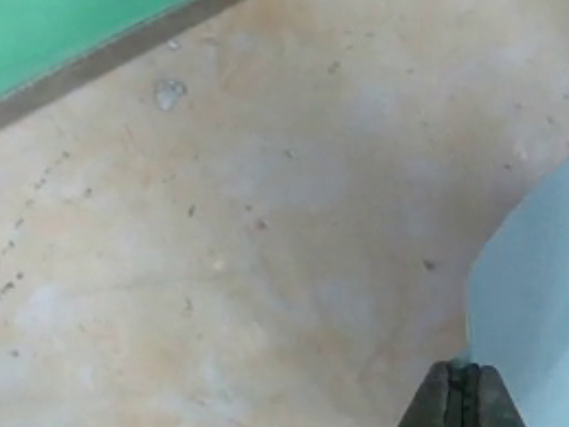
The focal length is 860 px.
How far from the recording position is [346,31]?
0.26 m

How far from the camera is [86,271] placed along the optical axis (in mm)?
255

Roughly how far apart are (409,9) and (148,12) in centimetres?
7.5

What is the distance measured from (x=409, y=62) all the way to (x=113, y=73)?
0.278ft

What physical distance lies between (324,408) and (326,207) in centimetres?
5.8

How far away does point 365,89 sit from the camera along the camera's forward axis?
0.26 m

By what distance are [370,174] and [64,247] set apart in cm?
8.8

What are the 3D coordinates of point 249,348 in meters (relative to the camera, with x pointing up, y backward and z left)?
(-0.039, -0.251, 0.010)

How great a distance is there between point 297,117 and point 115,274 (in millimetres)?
68

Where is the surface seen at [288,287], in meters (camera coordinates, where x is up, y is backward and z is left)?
(-0.021, -0.253, -0.002)

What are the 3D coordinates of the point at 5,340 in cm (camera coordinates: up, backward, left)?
(-3.5, -25.3, 7.5)

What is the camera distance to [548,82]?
0.26m

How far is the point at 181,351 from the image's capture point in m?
0.25

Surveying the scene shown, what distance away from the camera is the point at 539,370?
14.9 centimetres

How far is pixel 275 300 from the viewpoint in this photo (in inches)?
9.93

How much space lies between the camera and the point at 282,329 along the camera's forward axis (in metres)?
0.25

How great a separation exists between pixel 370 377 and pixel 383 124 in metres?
0.07

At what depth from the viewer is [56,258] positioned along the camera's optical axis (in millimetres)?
255
